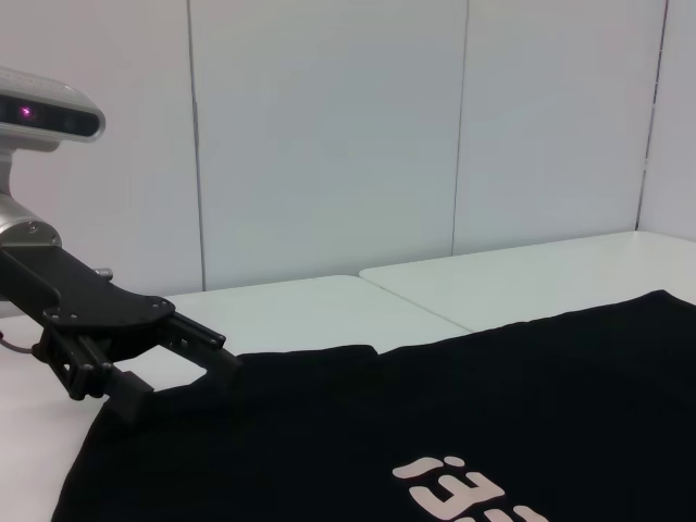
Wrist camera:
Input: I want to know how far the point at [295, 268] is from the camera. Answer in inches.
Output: 34.9 inches.
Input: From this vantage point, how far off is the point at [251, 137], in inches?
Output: 31.7 inches.
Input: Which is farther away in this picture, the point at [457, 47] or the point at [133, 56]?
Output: The point at [457, 47].
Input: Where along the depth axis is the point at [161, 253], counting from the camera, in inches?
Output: 31.2 inches.
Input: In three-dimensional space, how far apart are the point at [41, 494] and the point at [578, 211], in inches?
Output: 36.8 inches.
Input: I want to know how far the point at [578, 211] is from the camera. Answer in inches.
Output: 43.9 inches.
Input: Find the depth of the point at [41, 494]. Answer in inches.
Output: 16.0 inches.
